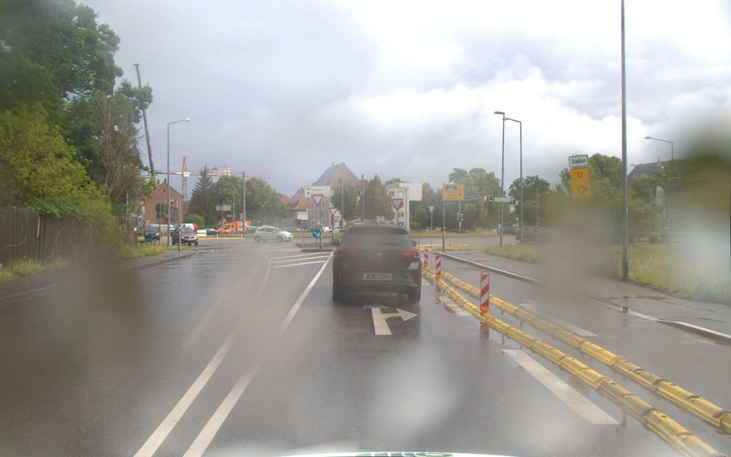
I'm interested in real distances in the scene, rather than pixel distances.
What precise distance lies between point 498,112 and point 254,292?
87.7ft

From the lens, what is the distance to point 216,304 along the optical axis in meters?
12.4

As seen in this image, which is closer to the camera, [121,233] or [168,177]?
[121,233]

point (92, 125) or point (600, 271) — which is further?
point (92, 125)

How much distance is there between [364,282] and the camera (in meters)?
11.4

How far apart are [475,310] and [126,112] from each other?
2802 centimetres

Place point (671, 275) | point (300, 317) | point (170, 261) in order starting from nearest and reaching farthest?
point (300, 317), point (671, 275), point (170, 261)

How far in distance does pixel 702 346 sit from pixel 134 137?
34.2 m

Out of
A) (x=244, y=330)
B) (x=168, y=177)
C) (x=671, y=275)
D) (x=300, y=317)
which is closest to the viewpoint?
(x=244, y=330)

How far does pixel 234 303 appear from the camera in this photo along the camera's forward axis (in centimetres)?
1219

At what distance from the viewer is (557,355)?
7.19 meters

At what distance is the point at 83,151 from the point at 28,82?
4439 mm

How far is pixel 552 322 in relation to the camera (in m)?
9.44

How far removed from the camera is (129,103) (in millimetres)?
37949

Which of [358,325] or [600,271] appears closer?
[358,325]

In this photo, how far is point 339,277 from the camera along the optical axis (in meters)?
11.4

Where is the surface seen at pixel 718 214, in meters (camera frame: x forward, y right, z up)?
(40.11, 22.65, 0.65)

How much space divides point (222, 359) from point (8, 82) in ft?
86.7

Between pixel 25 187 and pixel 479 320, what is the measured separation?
876 inches

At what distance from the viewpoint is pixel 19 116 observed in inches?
1168

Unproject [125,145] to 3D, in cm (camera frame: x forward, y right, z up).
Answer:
(3372, -1350, 413)

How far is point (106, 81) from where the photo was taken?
37.5 meters

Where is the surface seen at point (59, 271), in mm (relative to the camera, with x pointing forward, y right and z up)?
(21651, -10966, -1555)
